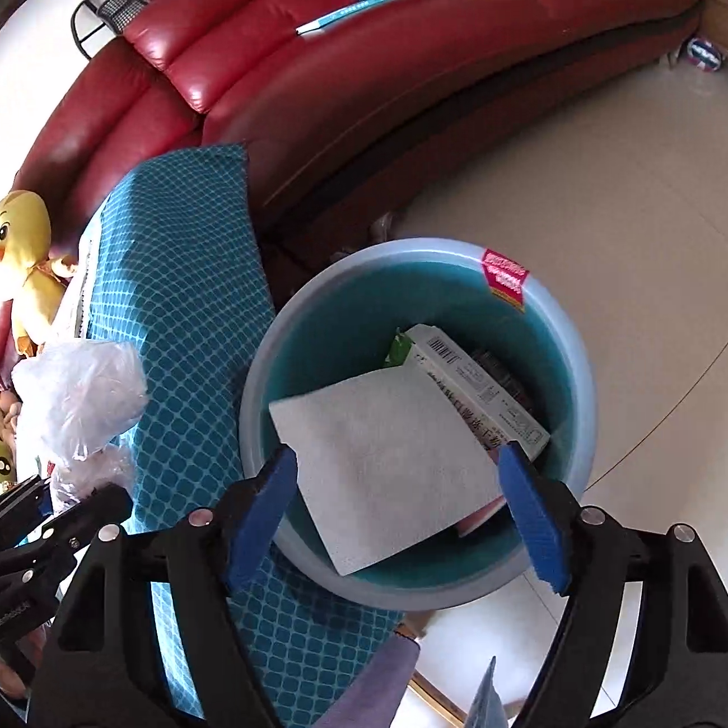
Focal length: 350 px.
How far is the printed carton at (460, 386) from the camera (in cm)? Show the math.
Actual span ~ 16.0 cm
Edge pixels: (397, 334), (540, 452)
Apparent span = sqrt((540 - 397)**2 + (452 - 334)**2) = 185 px
Depth = focal length * actual span / apparent span = 350 * 16.0 / 185 = 30.3 cm
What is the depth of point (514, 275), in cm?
18.5
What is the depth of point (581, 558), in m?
0.062
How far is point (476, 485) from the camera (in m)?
0.226
